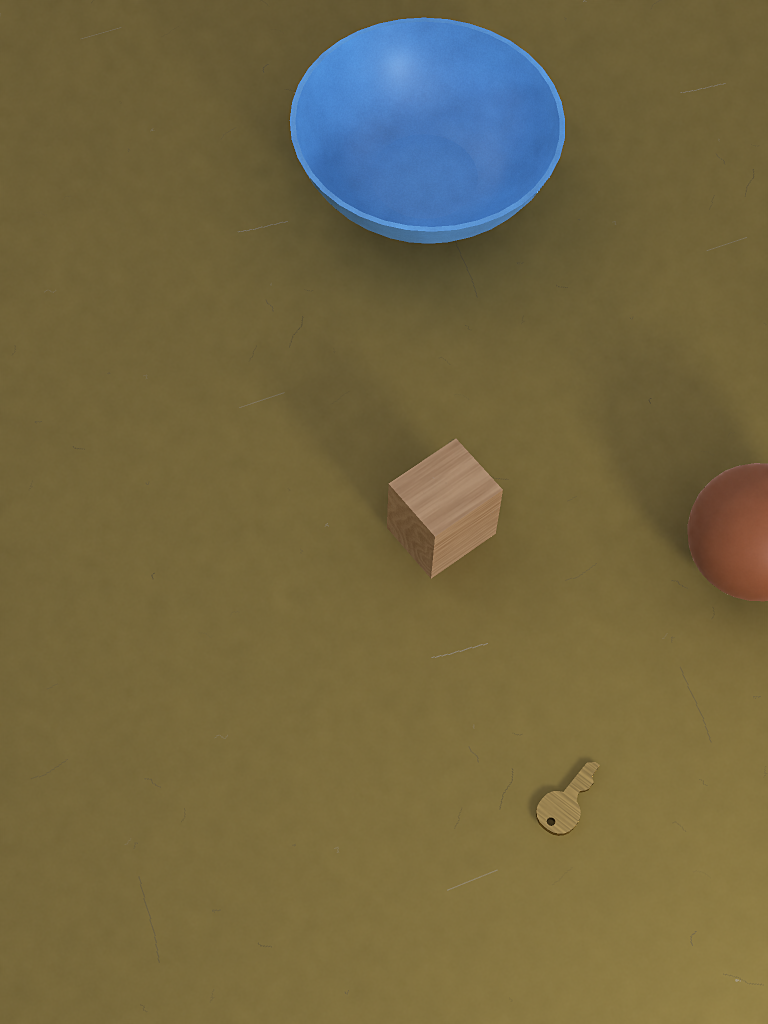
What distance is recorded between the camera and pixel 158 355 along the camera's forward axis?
891 mm

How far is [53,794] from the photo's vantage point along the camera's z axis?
2.550 feet

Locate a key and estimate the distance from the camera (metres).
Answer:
(565, 803), 0.776 metres

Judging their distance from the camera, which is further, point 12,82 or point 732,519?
point 12,82

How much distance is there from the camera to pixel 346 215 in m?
0.887

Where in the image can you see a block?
(443, 508)

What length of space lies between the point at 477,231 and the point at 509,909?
13.79 inches

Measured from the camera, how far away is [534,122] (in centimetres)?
93.1

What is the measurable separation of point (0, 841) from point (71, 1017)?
8.8 cm

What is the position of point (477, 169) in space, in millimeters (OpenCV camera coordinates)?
(53, -194, 948)

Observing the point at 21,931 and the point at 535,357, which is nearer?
the point at 21,931

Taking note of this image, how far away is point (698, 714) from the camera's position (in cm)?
80.1

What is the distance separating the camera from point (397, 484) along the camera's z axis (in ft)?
2.639

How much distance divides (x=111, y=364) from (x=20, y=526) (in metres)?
0.104

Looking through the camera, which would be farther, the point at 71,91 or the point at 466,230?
the point at 71,91

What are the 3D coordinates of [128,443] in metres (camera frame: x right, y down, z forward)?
(-0.132, -0.035, 0.866)

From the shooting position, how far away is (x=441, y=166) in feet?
3.112

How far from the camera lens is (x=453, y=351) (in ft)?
2.937

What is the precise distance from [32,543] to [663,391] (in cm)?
33.6
